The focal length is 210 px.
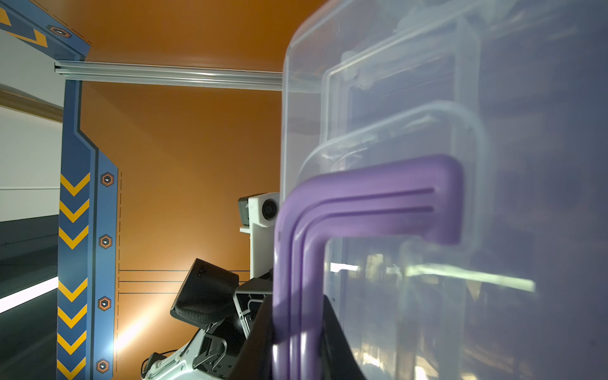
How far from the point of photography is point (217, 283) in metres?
0.25

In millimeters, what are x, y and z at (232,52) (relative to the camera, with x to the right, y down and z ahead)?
(-190, -366, 636)

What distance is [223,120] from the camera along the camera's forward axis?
758mm

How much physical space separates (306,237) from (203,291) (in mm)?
220

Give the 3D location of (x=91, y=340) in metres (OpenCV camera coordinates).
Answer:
(-0.706, 0.505, 0.732)

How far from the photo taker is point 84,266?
731mm

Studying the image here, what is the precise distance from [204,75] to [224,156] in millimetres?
265

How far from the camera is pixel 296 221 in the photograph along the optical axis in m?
0.07

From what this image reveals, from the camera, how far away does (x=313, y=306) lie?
0.07 meters

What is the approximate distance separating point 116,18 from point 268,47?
368 mm

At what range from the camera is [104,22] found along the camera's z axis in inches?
20.91

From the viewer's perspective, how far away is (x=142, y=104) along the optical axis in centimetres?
74.2

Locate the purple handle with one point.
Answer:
(362, 203)

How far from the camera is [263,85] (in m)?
0.76

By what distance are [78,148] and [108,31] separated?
1.307 ft
